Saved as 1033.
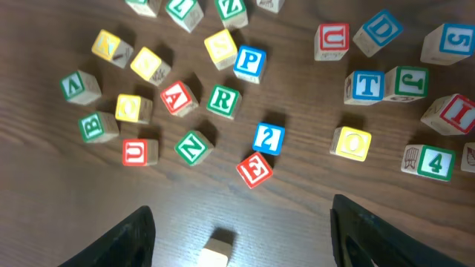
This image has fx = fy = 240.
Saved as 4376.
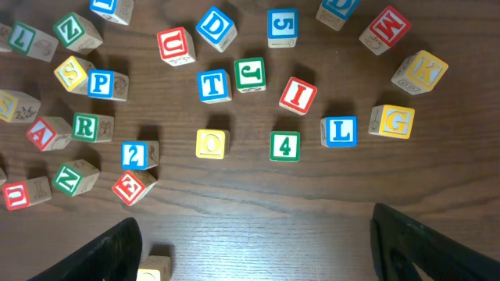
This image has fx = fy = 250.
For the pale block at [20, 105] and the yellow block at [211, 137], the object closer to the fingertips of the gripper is the yellow block.
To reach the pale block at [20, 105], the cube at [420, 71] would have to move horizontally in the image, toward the left.
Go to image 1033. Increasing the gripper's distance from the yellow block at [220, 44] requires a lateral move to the right.
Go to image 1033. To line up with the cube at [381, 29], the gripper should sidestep right.
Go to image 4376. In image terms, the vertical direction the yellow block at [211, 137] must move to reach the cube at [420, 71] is up.
